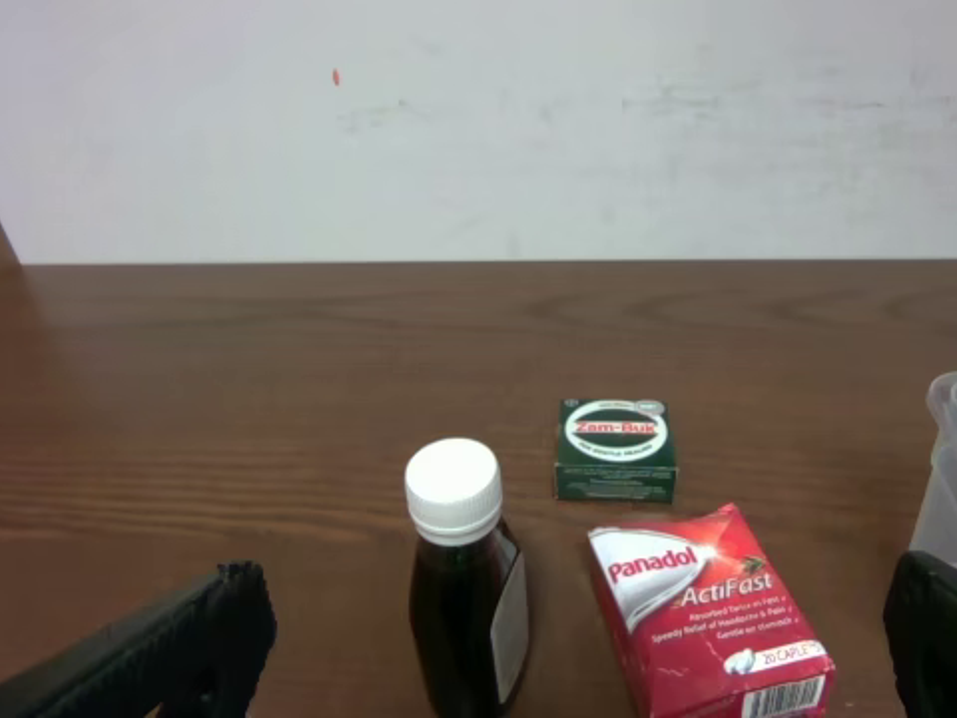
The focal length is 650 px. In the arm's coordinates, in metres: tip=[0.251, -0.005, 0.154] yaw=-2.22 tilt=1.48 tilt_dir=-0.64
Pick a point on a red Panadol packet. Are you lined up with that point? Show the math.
Red Panadol packet: pixel (724, 657)
Going straight down, the gripper lands: below the picture
Gap right in the picture ≈ 0.057 m
Gap up in the picture ≈ 0.077 m
Picture right, in the arm's axes = (cos(yaw), sin(yaw)) = (cos(-2.22), sin(-2.22)) = (-0.605, -0.797)
Picture up, in the arm's axes = (-sin(yaw), cos(yaw)) = (0.797, -0.605)
Move = gap right × picture right + gap up × picture up = 0.057 × (-0.605, -0.797) + 0.077 × (0.797, -0.605) = (0.027, -0.092) m
Target = tip + move = (0.251, -0.005) + (0.027, -0.092) = (0.278, -0.097) m
Distance to move = √(0.027² + (-0.092)²) = 0.096 m
Lined up (within 0.02 m)? 0.096 ≥ 0.02, so no
